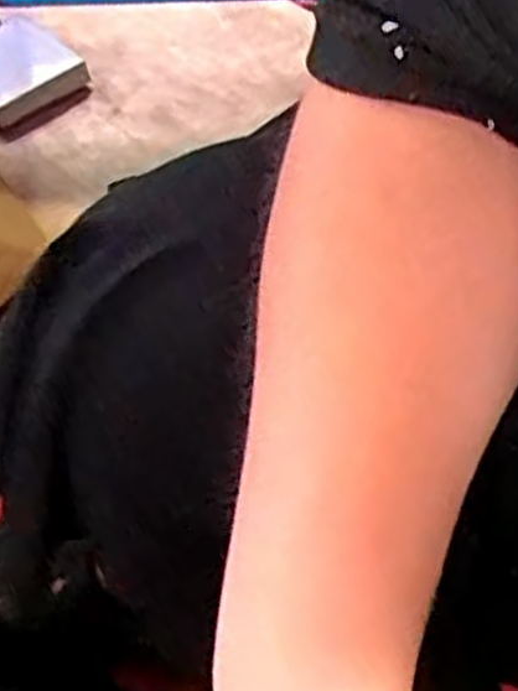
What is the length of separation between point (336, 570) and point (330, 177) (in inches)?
4.78

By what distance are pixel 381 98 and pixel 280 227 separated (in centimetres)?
5.3

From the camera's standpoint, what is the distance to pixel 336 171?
298 mm

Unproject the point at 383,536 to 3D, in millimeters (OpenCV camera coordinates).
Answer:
(34, 52, 259)

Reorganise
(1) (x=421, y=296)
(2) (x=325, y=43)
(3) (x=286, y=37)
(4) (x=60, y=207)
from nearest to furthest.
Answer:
(1) (x=421, y=296)
(2) (x=325, y=43)
(4) (x=60, y=207)
(3) (x=286, y=37)

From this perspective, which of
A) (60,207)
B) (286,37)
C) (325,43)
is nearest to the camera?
(325,43)

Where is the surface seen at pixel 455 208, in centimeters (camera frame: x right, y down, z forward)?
(5.7, -3.9, 27.9)

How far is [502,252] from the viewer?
28.2cm

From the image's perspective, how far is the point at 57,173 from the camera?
0.99 metres

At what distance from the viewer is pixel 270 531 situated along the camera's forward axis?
0.838 feet

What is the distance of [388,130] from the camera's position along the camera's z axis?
0.948 ft

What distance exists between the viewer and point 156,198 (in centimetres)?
37.8

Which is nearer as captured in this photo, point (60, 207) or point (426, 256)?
point (426, 256)

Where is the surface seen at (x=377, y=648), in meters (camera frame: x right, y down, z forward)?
(0.031, 0.078, 0.247)

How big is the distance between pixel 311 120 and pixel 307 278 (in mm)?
59

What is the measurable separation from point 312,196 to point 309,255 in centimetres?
2.2

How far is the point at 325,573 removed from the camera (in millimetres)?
248

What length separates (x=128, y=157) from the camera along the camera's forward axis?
1029 mm

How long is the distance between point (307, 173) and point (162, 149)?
2.555ft

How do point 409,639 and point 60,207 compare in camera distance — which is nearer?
point 409,639

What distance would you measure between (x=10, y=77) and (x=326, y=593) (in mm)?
1038

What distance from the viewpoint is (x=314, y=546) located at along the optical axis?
25.0cm
